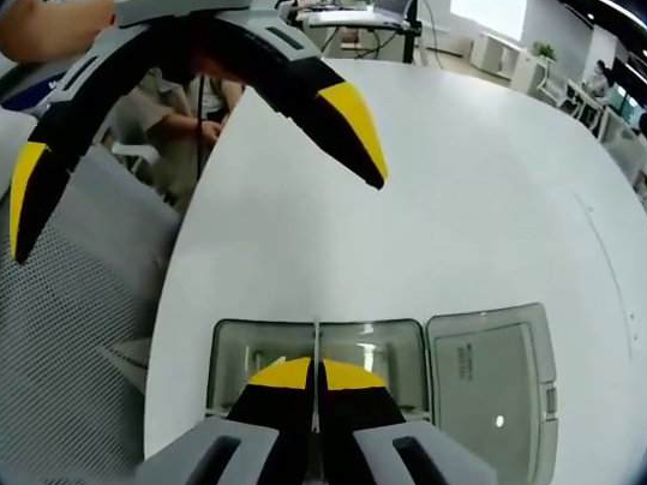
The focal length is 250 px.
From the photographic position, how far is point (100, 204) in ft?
0.497

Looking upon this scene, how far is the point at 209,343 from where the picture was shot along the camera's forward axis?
0.164 metres

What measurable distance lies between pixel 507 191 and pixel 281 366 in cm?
31.0

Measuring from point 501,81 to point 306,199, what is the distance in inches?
183.08

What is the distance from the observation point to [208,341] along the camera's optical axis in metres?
0.165

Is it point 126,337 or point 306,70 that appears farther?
point 126,337

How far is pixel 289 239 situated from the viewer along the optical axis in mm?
214

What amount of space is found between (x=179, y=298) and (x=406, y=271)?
187mm

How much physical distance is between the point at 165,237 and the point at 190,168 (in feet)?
2.217

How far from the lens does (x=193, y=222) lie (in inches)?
8.97

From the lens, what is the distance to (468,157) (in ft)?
0.929

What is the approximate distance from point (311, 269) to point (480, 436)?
17.7 centimetres

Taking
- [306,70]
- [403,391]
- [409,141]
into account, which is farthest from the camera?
[409,141]

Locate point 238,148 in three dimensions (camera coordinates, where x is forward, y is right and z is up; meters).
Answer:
(0.294, -0.107, 0.120)

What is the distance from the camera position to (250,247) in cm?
21.0

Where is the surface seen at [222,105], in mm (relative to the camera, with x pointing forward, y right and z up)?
(744, -346, 481)

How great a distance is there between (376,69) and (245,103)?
309mm

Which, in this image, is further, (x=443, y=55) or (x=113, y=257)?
(x=443, y=55)

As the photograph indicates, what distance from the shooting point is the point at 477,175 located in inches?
10.34

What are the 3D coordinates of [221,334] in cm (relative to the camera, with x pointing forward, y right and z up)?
(12.6, -5.6, -5.0)

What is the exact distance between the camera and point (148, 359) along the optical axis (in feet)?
0.551

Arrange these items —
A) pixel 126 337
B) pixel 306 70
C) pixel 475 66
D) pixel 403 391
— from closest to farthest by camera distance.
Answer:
pixel 306 70
pixel 403 391
pixel 126 337
pixel 475 66

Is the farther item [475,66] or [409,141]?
[475,66]
